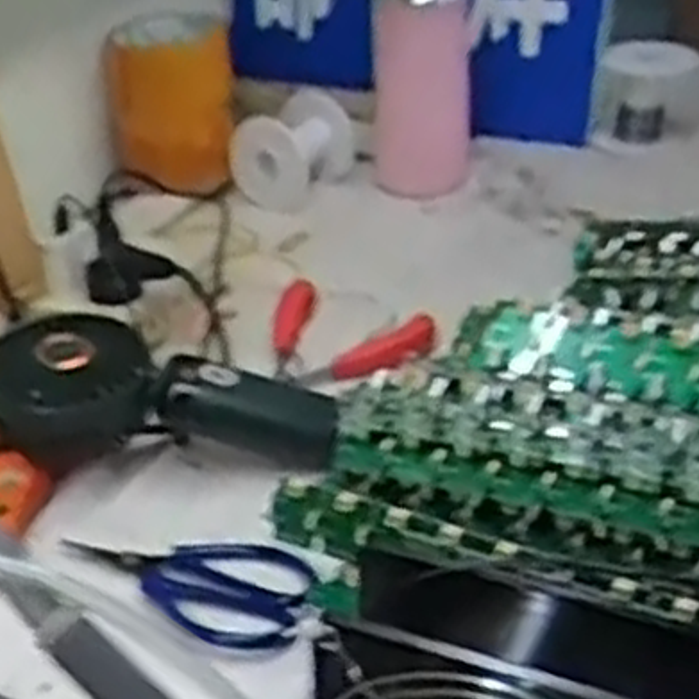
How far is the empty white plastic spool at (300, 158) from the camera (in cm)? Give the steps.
Opposite edges: (235, 184), (351, 118)
Actual span ≈ 9.7 cm
Span in pixels = √((351 - 235)² + (184 - 118)²) = 133 px
Focal length ≈ 1240 px
Distance from the camera = focal length × actual span / span in pixels = 1240 × 9.7 / 133 = 90.4 cm
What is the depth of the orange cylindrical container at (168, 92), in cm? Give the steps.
Opposite edges: (167, 12), (167, 191)
Actual span ≈ 12.8 cm
Span in pixels = 191 - 12 = 179 px
Distance from the camera = focal length × actual span / span in pixels = 1240 × 12.8 / 179 = 88.7 cm
